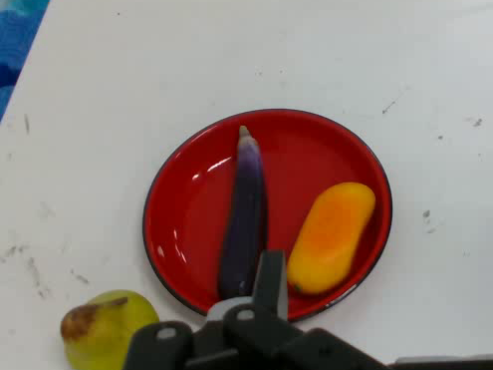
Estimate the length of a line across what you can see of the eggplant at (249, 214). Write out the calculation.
Real span ~ 3.3 cm
Edge pixels: (231, 212), (266, 217)
Span in pixels = sqrt((266 - 231)**2 + (217 - 212)**2) = 35 px
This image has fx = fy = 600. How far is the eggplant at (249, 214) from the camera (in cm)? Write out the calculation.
Distance = focal length * real span / span in pixels = 600 * 3.3 / 35 = 56.6 cm
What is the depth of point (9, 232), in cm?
59.6
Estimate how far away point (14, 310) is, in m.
0.55
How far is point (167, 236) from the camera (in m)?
0.58
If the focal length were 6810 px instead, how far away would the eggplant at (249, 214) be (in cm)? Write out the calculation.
Distance = focal length * real span / span in pixels = 6810 * 3.3 / 35 = 642.1 cm
